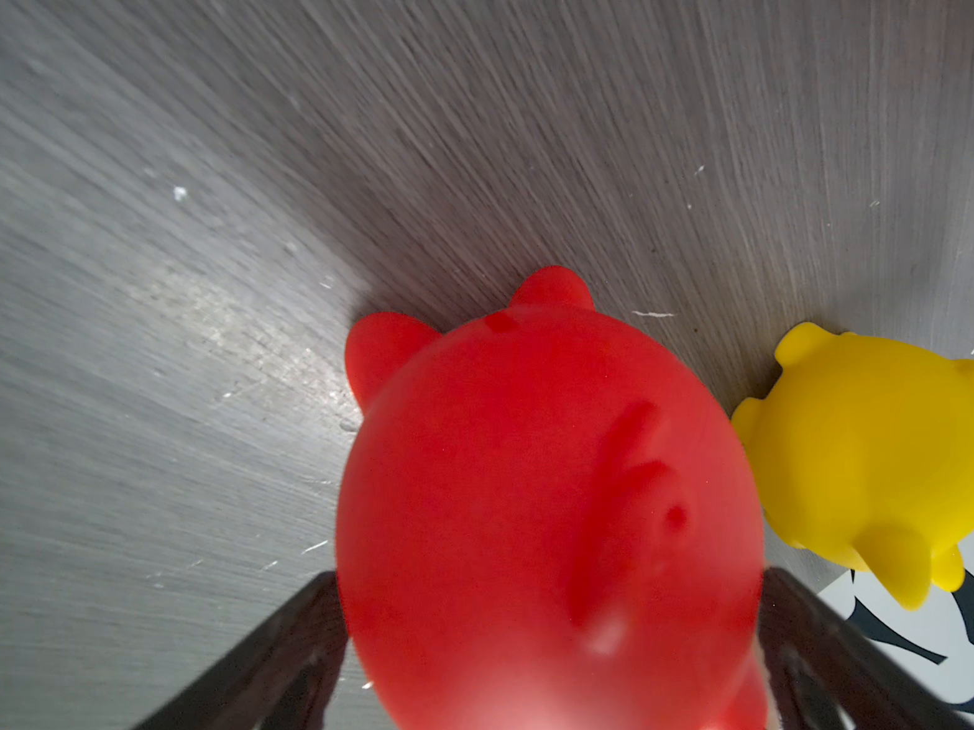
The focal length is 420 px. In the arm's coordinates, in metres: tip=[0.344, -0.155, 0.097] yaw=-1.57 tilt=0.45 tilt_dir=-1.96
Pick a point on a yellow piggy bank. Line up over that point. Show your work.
Yellow piggy bank: pixel (877, 433)
Spot straight below the gripper: (453, 375)
Gap right in the picture ≈ 0.166 m
Gap up in the picture ≈ -0.035 m
Picture right, in the arm's axes = (cos(yaw), sin(yaw)) = (cos(-1.57), sin(-1.57)) = (0.001, -1.000)
Picture up, in the arm's axes = (-sin(yaw), cos(yaw)) = (1.000, 0.001)
Move = gap right × picture right + gap up × picture up = 0.166 × (0.001, -1.000) + (-0.035) × (1.000, 0.001) = (-0.035, -0.166) m
Target = tip + move = (0.344, -0.155) + (-0.035, -0.166) = (0.309, -0.321) m
Distance to move = √((-0.035)² + (-0.166)²) = 0.170 m
Lined up before moving (within 0.02 m)? 0.170 ≥ 0.02, so no
